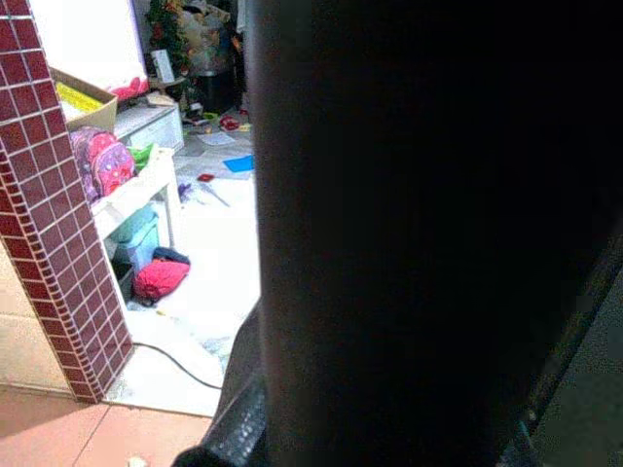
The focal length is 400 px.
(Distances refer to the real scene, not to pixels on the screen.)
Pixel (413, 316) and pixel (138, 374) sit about 110.0cm from each other.
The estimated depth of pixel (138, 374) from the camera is 99.9cm.
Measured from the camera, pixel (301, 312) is 6.8cm away.
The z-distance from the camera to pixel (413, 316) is 6.1cm.
